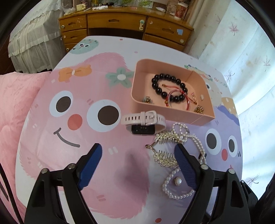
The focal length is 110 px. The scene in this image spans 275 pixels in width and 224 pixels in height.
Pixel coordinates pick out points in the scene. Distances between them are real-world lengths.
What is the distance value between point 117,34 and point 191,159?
3.125ft

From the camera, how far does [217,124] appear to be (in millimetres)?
231

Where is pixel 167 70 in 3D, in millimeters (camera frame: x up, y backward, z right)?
(117, -243, 77)

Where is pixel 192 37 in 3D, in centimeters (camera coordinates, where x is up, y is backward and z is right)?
(58.7, -53.4, 41.4)

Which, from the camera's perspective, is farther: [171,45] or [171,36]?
[171,45]

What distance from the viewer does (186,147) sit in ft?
0.63

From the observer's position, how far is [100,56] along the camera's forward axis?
0.27 m

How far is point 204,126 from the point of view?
0.727 ft

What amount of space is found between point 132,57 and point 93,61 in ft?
0.39

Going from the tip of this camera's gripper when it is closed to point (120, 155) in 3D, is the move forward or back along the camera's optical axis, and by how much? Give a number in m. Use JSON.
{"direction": "forward", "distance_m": 0.042}

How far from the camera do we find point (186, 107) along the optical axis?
23.2 centimetres

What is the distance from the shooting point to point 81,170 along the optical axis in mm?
65

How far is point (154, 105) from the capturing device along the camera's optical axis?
0.17 m

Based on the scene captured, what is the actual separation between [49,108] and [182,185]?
333mm

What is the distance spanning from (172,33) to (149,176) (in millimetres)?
869

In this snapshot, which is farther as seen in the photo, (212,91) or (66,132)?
(212,91)

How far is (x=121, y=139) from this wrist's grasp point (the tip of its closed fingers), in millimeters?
61

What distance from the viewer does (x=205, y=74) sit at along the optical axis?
319 millimetres

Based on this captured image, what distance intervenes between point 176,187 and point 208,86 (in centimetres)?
32.5

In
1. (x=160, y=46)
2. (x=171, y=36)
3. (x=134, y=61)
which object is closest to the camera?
(x=134, y=61)

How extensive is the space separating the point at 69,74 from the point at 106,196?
0.30m

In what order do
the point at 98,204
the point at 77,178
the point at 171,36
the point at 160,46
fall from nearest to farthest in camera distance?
the point at 77,178 → the point at 98,204 → the point at 160,46 → the point at 171,36

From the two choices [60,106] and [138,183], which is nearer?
[138,183]

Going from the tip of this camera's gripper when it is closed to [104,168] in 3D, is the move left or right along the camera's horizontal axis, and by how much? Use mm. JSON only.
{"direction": "left", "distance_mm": 55}

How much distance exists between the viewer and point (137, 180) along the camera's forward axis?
0.16 m

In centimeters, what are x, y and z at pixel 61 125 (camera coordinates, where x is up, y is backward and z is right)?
(-1.7, -17.6, -15.4)

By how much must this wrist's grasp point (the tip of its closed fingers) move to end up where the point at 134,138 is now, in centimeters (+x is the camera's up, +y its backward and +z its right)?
(-0.4, -5.8, -0.5)
